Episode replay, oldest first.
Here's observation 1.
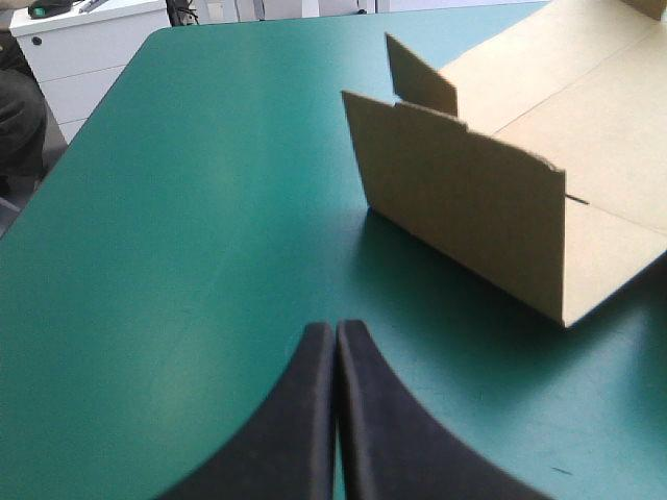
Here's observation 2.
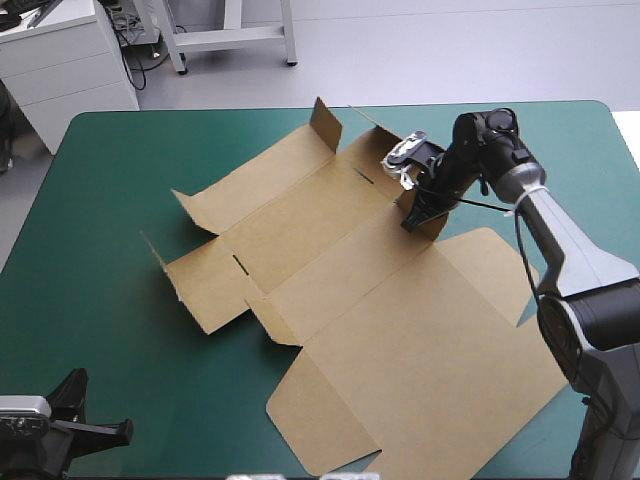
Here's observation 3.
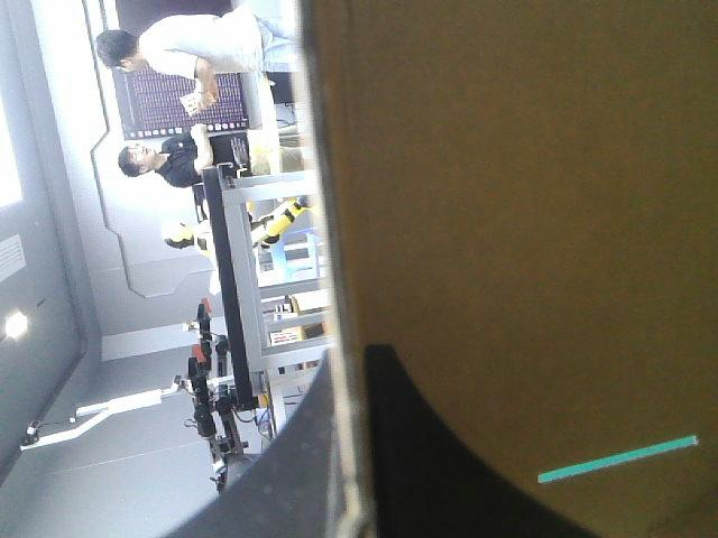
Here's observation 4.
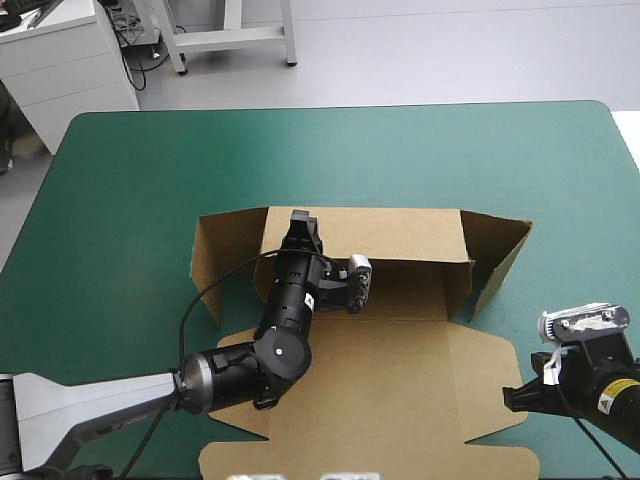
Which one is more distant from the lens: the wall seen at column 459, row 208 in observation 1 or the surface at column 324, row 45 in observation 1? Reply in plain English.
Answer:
Given the wall seen at column 459, row 208 in observation 1 and the surface at column 324, row 45 in observation 1, the farther one from the lens is the surface at column 324, row 45 in observation 1.
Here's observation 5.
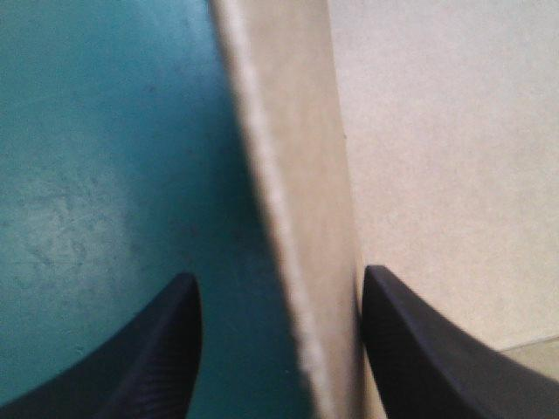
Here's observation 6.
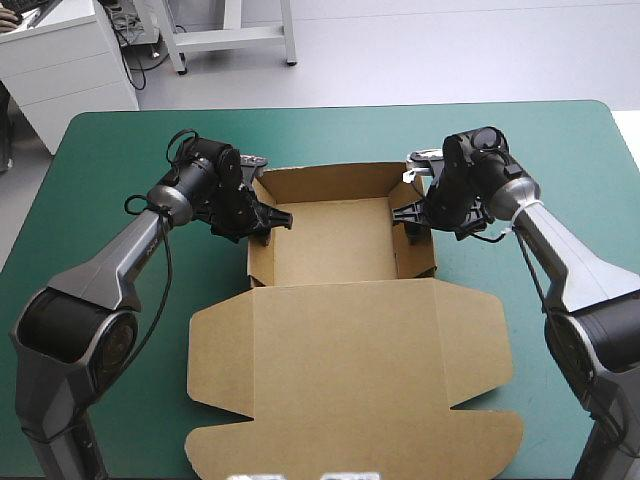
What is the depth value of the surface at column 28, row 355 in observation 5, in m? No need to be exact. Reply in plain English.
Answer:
The camera is separated from the surface at column 28, row 355 in observation 5 by 0.19 m.
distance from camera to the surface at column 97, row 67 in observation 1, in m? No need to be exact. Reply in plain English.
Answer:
The depth of the surface at column 97, row 67 in observation 1 is 1.56 m.
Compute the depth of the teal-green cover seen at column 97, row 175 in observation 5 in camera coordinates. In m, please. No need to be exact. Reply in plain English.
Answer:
The teal-green cover seen at column 97, row 175 in observation 5 is at a depth of 0.18 m.
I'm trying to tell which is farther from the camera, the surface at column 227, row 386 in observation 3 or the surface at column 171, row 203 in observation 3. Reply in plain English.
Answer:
Looking at the surface at column 227, row 386 in observation 3 and the surface at column 171, row 203 in observation 3, the one further back is the surface at column 171, row 203 in observation 3.
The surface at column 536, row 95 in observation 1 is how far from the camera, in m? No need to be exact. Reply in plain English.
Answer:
The depth of the surface at column 536, row 95 in observation 1 is 0.44 m.
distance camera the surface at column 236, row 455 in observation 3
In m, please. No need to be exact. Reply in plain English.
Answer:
Looking through the camera, the surface at column 236, row 455 in observation 3 is about 1.96 m away.
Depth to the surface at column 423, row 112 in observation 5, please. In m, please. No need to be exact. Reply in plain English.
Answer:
The surface at column 423, row 112 in observation 5 sits 0.18 m from the camera.
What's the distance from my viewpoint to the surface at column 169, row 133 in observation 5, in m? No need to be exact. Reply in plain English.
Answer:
The depth of the surface at column 169, row 133 in observation 5 is 0.18 m.
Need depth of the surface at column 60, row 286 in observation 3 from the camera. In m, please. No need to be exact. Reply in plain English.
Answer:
The surface at column 60, row 286 in observation 3 appears at a camera distance of 4.35 m.
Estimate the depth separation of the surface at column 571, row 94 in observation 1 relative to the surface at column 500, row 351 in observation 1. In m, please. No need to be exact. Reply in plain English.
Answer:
The camera's distance to the surface at column 571, row 94 in observation 1 is greater than its distance to the surface at column 500, row 351 in observation 1 by 0.13 m.
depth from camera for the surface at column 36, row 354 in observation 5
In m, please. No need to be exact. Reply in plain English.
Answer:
The camera's distance to the surface at column 36, row 354 in observation 5 comes out to 0.19 m.
